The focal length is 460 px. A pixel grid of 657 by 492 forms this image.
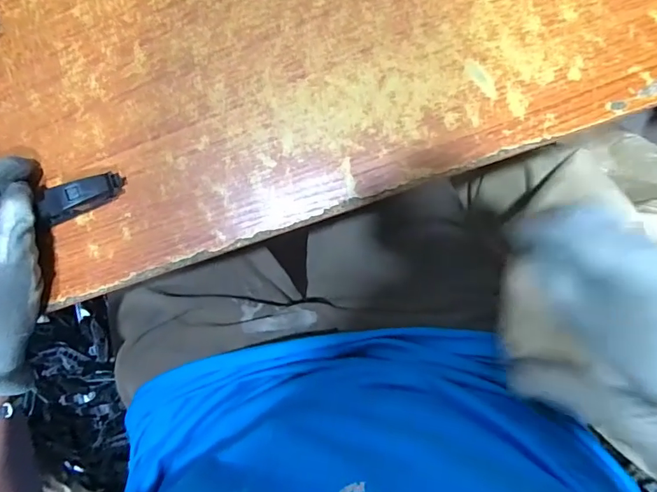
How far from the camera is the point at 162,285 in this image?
16.00 inches

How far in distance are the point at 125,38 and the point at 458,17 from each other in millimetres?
227

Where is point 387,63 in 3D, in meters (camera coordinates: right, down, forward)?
(0.038, -0.120, 0.299)

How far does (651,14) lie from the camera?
0.292 m

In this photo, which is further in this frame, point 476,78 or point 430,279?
point 430,279

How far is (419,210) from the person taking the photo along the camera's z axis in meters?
0.441

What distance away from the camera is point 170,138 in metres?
0.306

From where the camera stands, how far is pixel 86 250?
1.014 feet

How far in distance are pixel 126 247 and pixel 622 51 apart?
34.0cm

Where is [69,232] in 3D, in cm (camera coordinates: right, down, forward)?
(-18.3, -1.0, 30.9)

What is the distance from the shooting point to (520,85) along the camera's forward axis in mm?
297

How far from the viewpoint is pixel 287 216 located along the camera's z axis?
0.304 metres

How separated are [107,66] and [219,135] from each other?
0.098 m

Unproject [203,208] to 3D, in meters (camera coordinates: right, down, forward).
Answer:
(-0.086, -0.026, 0.307)

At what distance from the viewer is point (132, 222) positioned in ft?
1.013

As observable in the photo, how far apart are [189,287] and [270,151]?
17.5cm

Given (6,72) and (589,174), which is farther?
(589,174)

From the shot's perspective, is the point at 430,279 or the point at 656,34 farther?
the point at 430,279

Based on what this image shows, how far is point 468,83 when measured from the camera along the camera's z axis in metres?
0.296

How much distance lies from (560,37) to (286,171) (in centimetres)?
18.9

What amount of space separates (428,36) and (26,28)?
286mm
